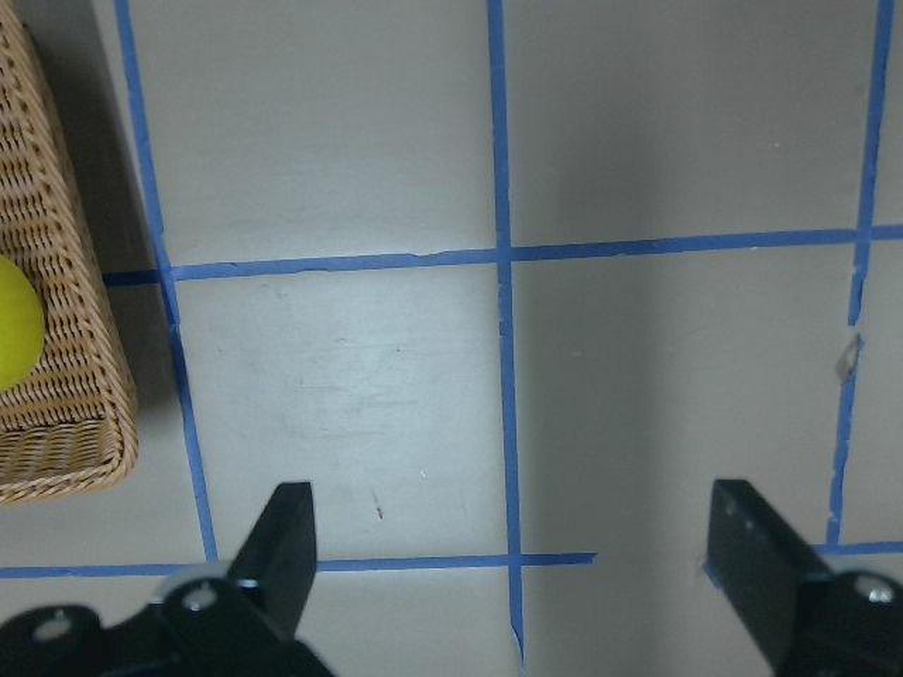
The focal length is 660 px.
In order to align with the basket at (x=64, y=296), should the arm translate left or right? left
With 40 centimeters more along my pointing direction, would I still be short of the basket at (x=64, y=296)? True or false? false
